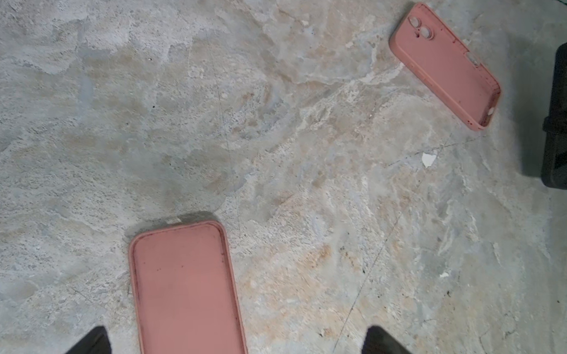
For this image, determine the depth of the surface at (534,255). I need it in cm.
~37.3 cm
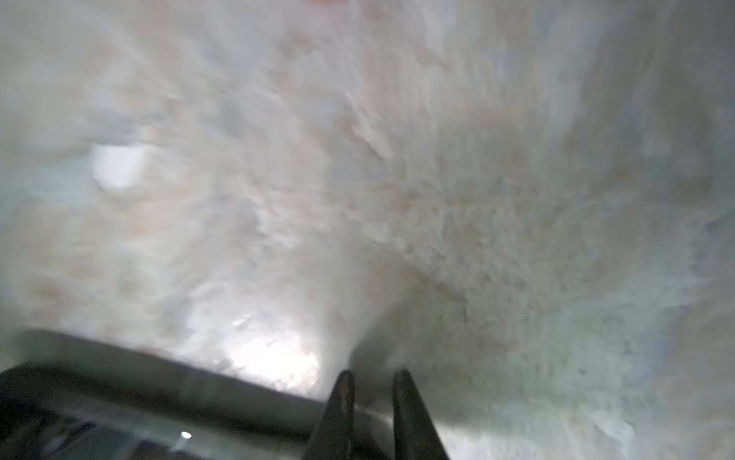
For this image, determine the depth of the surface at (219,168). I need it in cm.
~9.3 cm
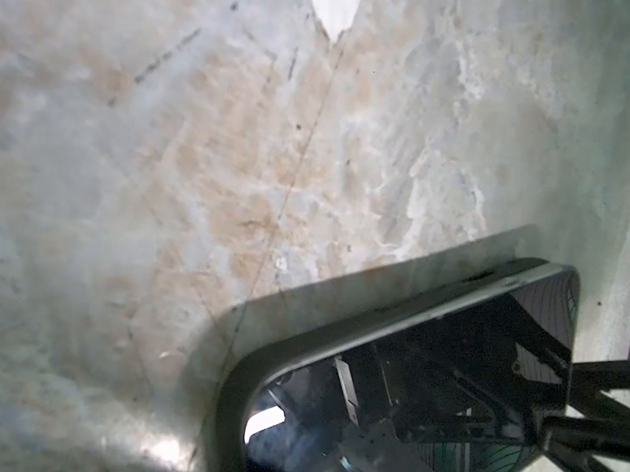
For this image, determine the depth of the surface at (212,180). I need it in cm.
~8.3 cm
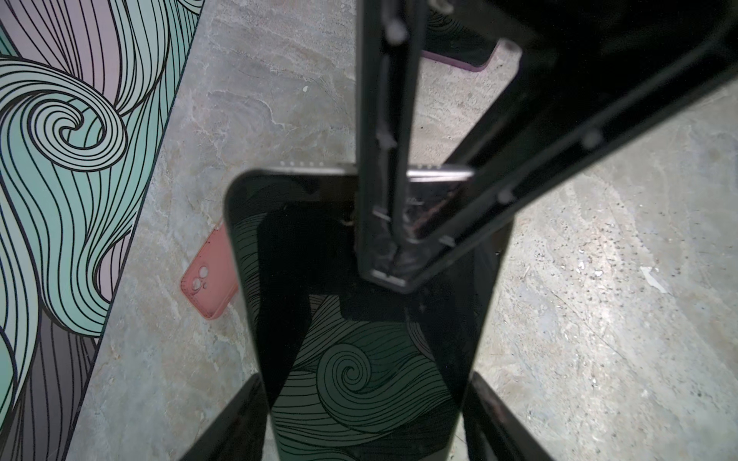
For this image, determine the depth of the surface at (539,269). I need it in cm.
~23.2 cm
